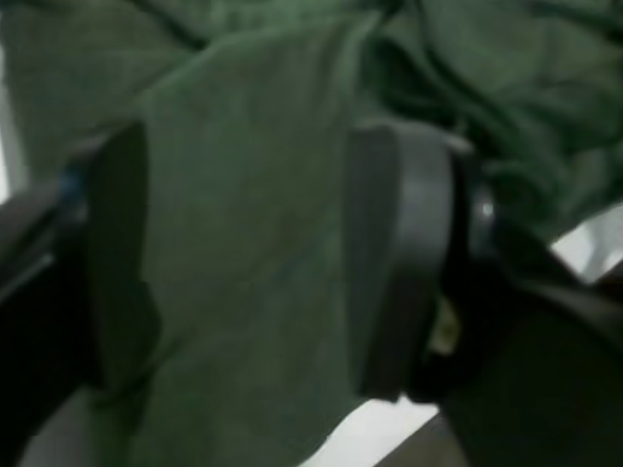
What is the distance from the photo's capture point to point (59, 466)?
20.2 cm

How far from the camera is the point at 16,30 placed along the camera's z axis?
17.5cm

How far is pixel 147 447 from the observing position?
0.196 m

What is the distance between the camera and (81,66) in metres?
0.186

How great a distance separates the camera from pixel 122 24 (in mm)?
191
